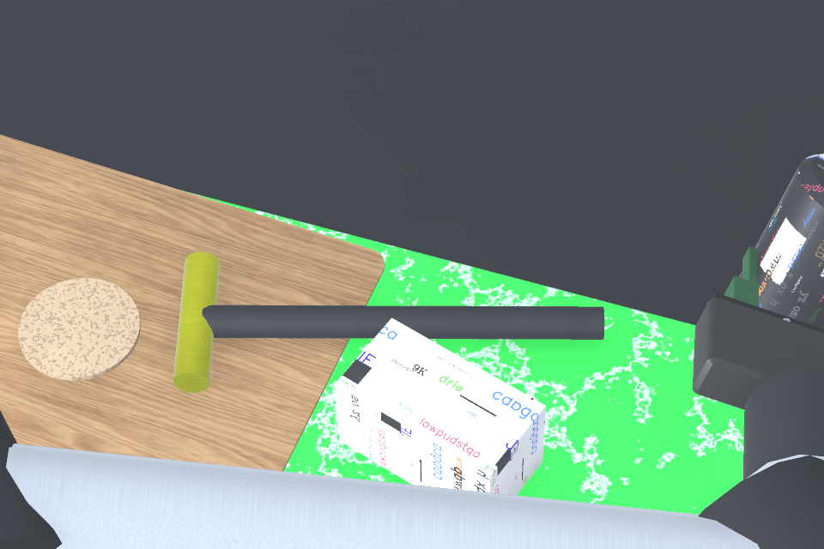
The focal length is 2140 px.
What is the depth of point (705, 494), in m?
1.52
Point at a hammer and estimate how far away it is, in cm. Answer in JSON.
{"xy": [349, 322], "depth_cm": 158.3}
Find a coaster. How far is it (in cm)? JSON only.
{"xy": [79, 328], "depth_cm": 160.7}
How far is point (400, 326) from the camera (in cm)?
151.9
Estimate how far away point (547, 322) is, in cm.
158.0
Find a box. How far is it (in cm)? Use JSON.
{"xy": [438, 416], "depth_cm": 147.4}
